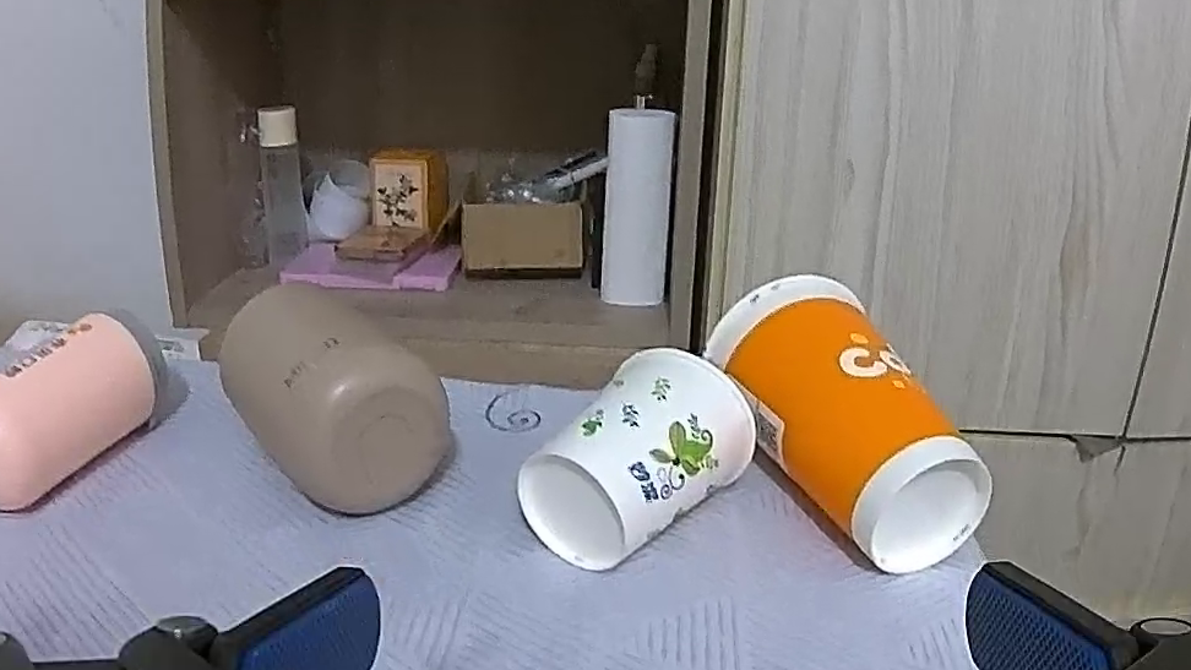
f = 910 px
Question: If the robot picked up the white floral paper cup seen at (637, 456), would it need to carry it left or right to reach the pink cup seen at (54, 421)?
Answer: left

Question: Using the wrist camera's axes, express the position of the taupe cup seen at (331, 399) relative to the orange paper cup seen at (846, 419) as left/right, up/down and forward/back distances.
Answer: left by 20.2 centimetres, up by 0.8 centimetres, back by 2.8 centimetres

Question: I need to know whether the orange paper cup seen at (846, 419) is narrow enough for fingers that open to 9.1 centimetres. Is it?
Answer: yes

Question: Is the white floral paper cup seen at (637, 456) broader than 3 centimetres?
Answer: yes

